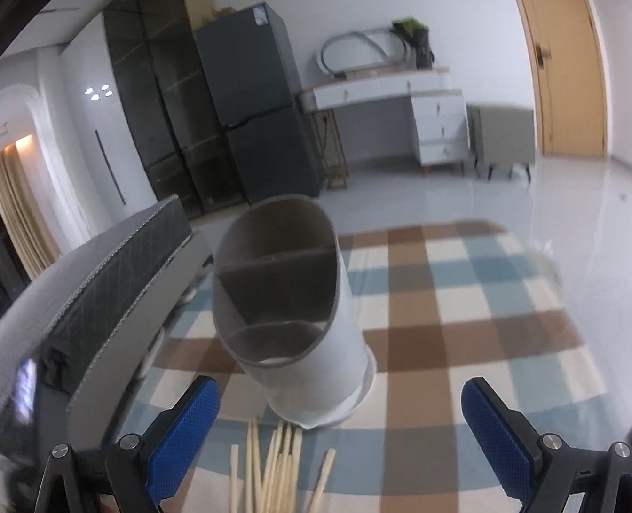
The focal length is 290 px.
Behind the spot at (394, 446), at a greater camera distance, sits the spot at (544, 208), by 0.924 metres.
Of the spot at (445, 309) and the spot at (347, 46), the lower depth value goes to the spot at (445, 309).
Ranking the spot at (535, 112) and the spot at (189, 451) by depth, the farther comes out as the spot at (535, 112).
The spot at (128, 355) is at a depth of 0.726 metres.
